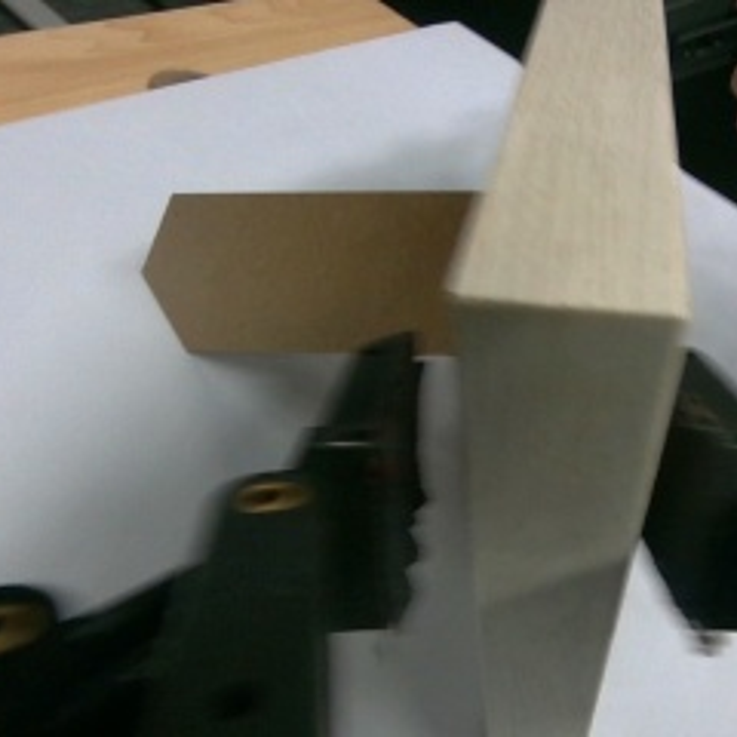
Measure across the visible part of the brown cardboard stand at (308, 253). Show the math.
Physical size ~ 5.4 cm
Edges: (308, 195), (310, 352)
Size in pixels = sqrt((310 - 308)**2 + (352 - 195)**2) = 157 px
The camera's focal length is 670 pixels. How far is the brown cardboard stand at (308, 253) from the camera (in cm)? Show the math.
Distance = focal length * physical size / size in pixels = 670 * 5.4 / 157 = 23.0 cm
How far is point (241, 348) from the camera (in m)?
0.252
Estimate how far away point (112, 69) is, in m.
0.399
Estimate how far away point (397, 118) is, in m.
0.433
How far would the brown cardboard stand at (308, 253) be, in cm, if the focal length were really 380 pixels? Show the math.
Distance = focal length * physical size / size in pixels = 380 * 5.4 / 157 = 13.1 cm
